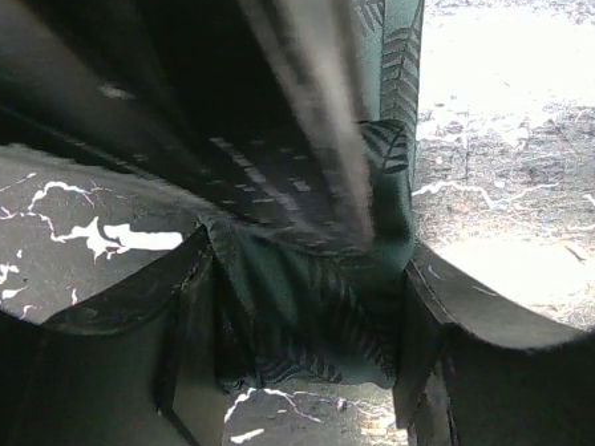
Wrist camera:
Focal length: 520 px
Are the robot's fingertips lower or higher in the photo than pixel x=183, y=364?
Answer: Higher
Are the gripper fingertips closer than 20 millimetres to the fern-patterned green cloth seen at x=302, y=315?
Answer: No
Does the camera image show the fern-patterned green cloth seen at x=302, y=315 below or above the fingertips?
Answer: Below
